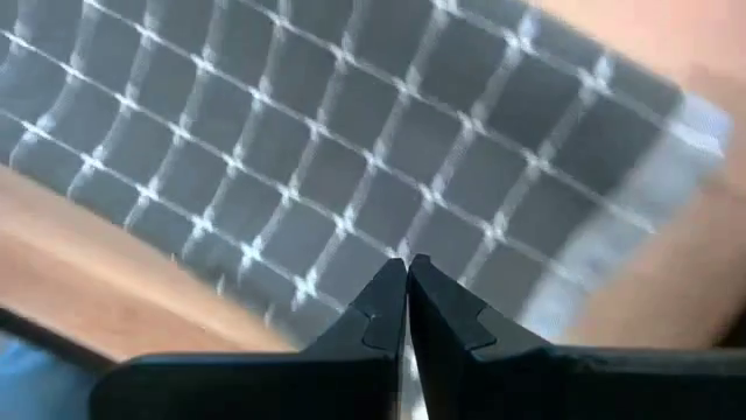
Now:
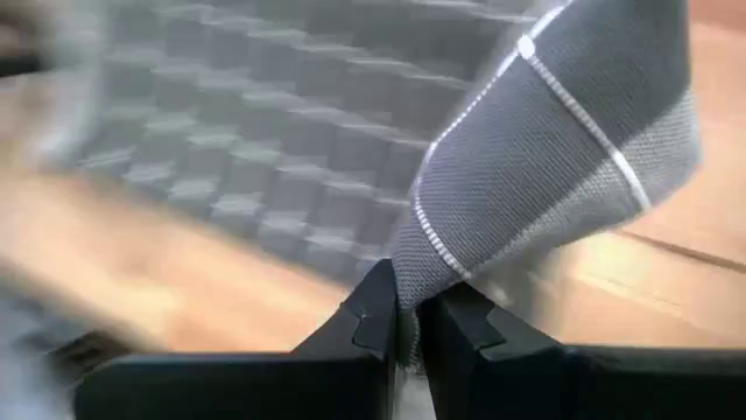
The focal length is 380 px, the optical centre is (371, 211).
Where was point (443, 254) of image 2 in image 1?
moved
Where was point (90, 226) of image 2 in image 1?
out of view
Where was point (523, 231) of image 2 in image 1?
moved
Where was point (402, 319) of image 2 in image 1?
on the gripper
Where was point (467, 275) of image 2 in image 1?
moved
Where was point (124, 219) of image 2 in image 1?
out of view
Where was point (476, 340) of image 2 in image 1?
on the gripper
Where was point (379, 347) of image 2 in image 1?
on the gripper
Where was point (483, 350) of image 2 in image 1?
on the gripper
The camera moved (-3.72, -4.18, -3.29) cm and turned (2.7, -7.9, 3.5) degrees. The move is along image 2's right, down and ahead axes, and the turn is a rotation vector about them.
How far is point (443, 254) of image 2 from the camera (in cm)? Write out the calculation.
In image 1: it moved, so can't triangulate
Depth by eye ≈ 7.7 cm
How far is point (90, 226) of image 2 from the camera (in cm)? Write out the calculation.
In image 1: out of view, so can't triangulate
Depth by eye ≈ 29.5 cm
